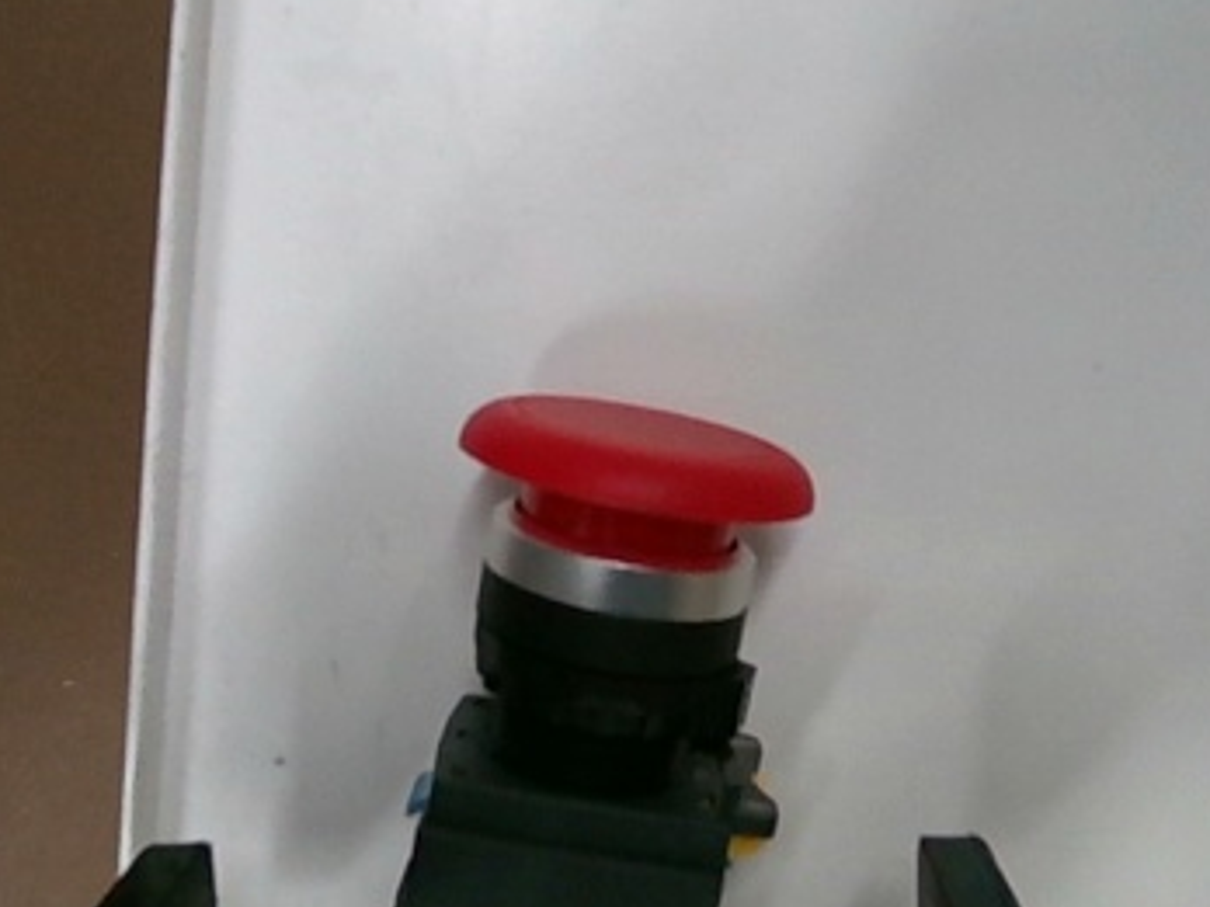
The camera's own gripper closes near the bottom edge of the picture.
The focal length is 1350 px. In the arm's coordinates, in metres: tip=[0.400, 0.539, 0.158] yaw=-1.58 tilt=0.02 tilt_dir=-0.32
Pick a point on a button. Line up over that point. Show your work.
Button: at (596, 766)
Spot straight below the gripper: (566, 877)
Gap right in the picture ≈ 0.005 m
Gap up in the picture ≈ 0.023 m
Picture right, in the arm's axes = (cos(yaw), sin(yaw)) = (cos(-1.58), sin(-1.58)) = (-0.009, -1.000)
Picture up, in the arm's axes = (-sin(yaw), cos(yaw)) = (1.000, -0.009)
Move = gap right * picture right + gap up * picture up = 0.005 * (-0.009, -1.000) + 0.023 * (1.000, -0.009) = (0.023, -0.005) m
New position = tip + move = (0.400, 0.539) + (0.023, -0.005) = (0.423, 0.534) m
Length of the move = sqrt(0.023^2 + (-0.005)^2) = 0.024 m
Already lined up (within 0.02 m)? 0.024 >= 0.02, so no
